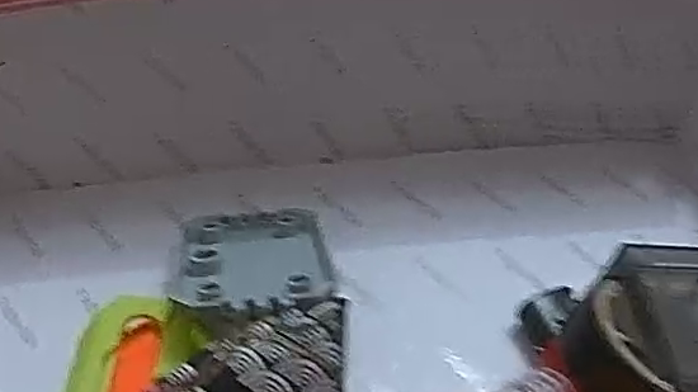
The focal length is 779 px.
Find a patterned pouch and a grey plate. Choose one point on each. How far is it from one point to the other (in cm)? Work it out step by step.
Patterned pouch: at (273, 377), depth ≈ 18.0 cm
Grey plate: at (254, 262), depth ≈ 23.0 cm
Difference across the image ≈ 2.7 cm
Depth difference = 23.0 - 18.0 = 5.0 cm
Distance = √(difference across the image² + depth difference²) = √(2.7² + 5.0²) = 5.7 cm
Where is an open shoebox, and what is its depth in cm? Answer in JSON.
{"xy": [336, 66], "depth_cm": 25.1}
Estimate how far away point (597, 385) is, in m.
0.19
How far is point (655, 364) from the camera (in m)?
0.19
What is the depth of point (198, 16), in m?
0.23
